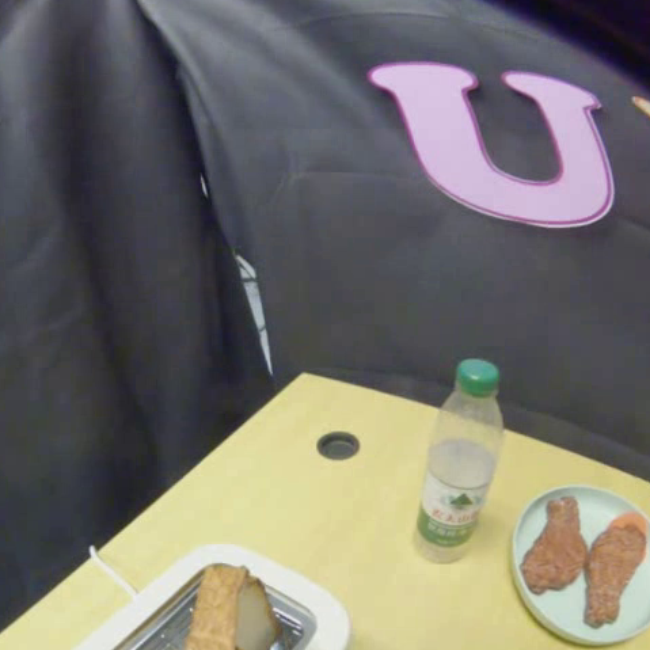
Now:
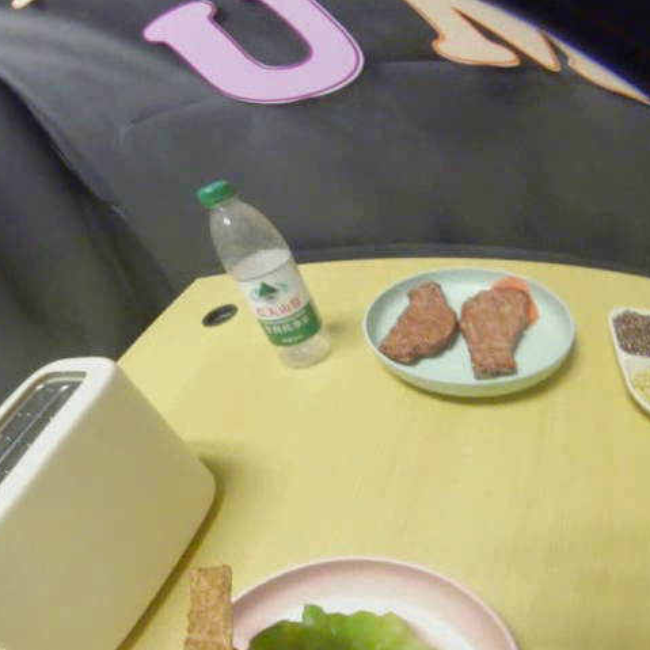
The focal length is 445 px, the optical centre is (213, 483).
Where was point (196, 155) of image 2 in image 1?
[363, 232]
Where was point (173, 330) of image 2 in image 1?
[276, 443]
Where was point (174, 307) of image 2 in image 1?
[275, 407]
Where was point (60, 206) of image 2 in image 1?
[185, 239]
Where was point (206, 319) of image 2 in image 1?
[321, 444]
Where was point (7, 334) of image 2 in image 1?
[81, 379]
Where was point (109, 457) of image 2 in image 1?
out of view
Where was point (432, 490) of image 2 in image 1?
out of view
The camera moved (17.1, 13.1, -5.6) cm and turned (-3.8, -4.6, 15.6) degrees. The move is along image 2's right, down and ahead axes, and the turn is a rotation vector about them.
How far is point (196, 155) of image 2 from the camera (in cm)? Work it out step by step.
In image 1: (363, 232)
Lens distortion: too large to triangulate
Depth ≈ 53.9 cm
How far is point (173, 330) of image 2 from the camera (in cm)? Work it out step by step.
In image 1: (276, 443)
Lens distortion: too large to triangulate
Depth ≈ 65.1 cm
